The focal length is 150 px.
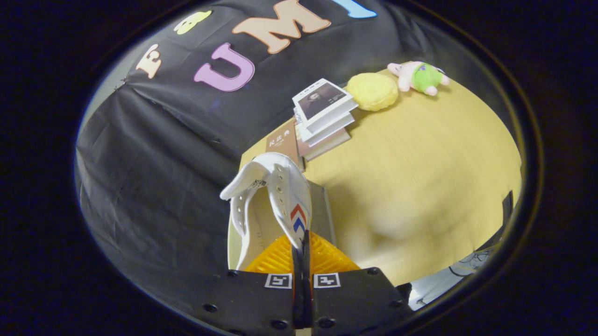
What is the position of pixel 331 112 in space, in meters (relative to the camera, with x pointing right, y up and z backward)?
(0.081, 0.193, -0.382)

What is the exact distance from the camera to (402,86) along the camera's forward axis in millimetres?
329

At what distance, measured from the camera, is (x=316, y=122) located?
401 millimetres

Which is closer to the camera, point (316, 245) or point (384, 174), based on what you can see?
point (316, 245)

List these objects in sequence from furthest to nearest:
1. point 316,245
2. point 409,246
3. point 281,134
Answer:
1. point 281,134
2. point 409,246
3. point 316,245

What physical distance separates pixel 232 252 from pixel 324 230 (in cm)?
21.8

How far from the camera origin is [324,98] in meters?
0.426

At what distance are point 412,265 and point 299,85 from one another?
91.2 centimetres

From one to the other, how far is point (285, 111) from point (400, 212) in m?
0.810

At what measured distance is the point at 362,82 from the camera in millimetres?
366

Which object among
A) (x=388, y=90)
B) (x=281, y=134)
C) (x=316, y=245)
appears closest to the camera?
(x=316, y=245)

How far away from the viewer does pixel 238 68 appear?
0.535 meters

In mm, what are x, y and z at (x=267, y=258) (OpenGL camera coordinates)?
(-26, -72, -97)

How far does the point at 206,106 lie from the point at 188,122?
0.185 m

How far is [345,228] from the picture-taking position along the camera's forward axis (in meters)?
0.336

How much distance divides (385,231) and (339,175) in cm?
21.0

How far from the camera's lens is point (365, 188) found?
0.353 meters

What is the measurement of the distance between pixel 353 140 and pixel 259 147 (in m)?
0.505

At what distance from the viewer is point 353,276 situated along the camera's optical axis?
0.063m

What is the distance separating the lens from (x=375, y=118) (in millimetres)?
409

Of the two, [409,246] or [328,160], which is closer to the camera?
[409,246]

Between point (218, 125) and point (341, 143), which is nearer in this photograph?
point (341, 143)

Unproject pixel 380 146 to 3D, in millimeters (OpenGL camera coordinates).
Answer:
(211, 84, -367)
